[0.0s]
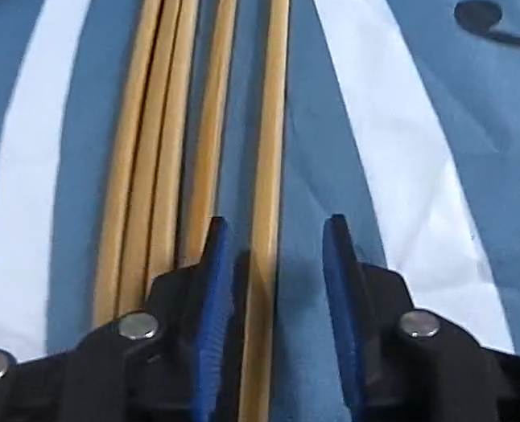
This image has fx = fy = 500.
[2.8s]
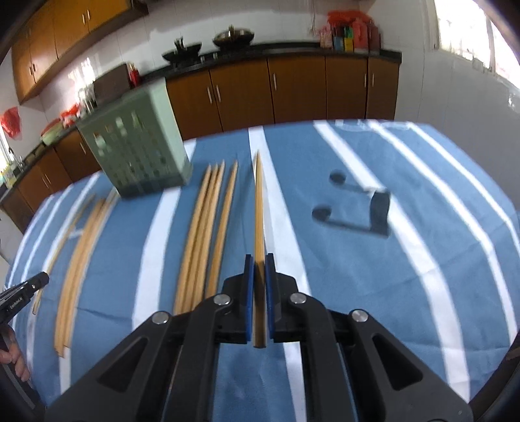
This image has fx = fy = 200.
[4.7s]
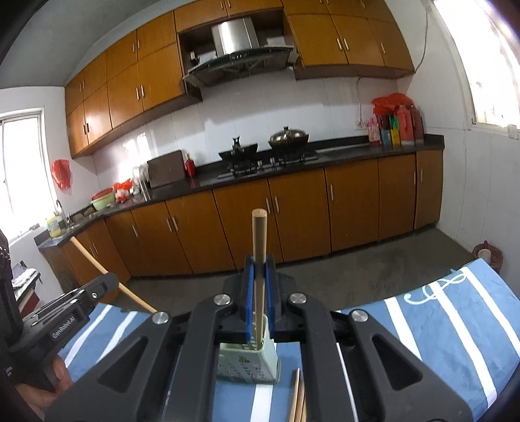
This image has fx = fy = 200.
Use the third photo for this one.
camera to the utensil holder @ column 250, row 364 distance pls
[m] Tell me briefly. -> Somewhere near 0.205 m.
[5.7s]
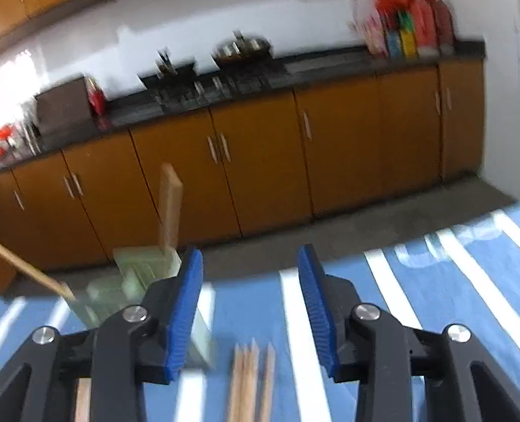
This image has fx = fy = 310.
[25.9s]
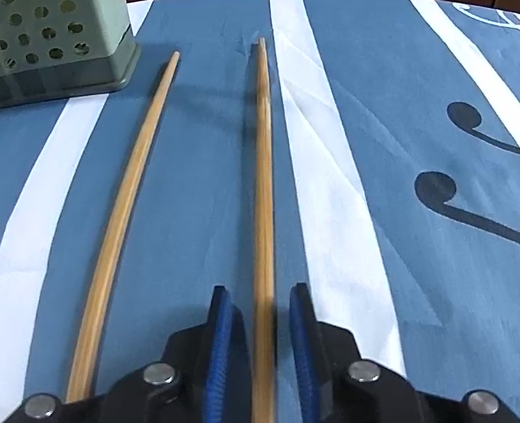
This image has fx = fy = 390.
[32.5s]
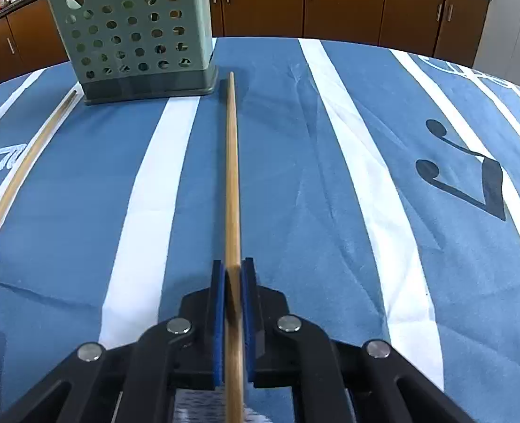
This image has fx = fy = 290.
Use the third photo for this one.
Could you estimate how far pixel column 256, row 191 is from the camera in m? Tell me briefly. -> About 1.306 m.
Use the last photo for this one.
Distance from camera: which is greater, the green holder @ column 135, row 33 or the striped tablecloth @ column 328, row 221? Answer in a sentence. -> I think the green holder.
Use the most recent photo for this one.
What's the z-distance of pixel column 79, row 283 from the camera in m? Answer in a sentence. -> Pixel column 79, row 283 sits about 0.123 m away.
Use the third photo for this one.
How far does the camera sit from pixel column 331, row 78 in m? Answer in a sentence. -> It's roughly 1.474 m from the lens.
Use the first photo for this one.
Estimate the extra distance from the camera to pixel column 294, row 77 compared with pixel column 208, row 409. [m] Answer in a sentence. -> Depth difference is 0.094 m.
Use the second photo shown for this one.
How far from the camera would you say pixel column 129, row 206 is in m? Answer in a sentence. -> It's about 0.253 m away.
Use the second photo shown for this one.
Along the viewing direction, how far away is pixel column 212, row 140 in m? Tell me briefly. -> Close to 0.356 m.
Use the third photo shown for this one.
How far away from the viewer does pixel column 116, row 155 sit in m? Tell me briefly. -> Roughly 1.802 m.
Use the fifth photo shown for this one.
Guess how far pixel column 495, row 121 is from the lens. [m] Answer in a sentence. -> I'd say 0.194 m.
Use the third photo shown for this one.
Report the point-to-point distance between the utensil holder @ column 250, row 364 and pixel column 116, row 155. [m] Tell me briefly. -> 2.441 m
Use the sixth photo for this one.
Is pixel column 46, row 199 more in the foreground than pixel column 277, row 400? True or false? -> False
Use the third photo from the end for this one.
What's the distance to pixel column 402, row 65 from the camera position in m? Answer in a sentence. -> That's 1.279 m.
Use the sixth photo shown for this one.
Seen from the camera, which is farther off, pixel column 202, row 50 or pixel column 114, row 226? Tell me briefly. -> Pixel column 202, row 50, I'd say.
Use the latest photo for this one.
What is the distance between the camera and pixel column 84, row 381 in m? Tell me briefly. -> 0.049 m, roughly.
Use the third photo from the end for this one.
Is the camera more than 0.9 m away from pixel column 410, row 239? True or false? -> True
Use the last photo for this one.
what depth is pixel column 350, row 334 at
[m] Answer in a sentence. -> Pixel column 350, row 334 sits about 0.114 m away.
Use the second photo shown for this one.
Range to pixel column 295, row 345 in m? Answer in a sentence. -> I'd estimate 0.116 m.
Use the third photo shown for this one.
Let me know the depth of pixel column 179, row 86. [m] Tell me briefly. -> About 1.231 m from the camera.
